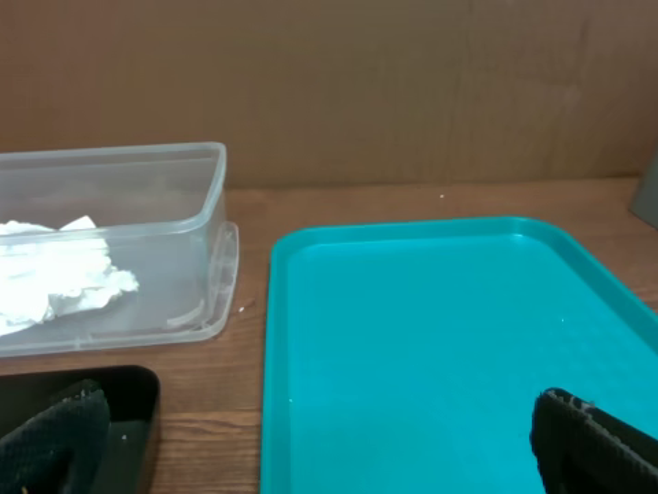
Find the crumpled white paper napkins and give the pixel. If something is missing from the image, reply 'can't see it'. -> 19,281
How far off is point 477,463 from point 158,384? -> approximately 19.0 cm
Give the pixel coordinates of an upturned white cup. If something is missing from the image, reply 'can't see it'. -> can't see it
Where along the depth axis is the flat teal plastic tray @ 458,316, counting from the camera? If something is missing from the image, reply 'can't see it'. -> approximately 37.1 cm
